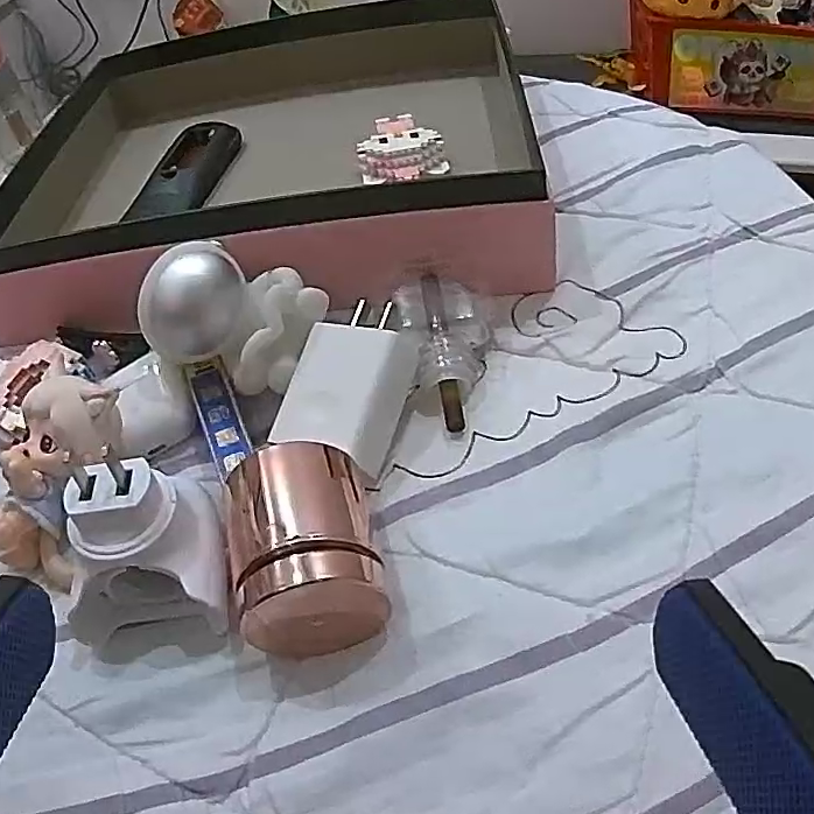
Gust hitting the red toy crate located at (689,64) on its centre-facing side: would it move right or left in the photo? right
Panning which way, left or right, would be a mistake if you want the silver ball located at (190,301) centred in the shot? right
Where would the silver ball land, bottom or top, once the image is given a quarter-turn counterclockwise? bottom
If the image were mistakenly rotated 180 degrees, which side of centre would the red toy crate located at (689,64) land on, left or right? left
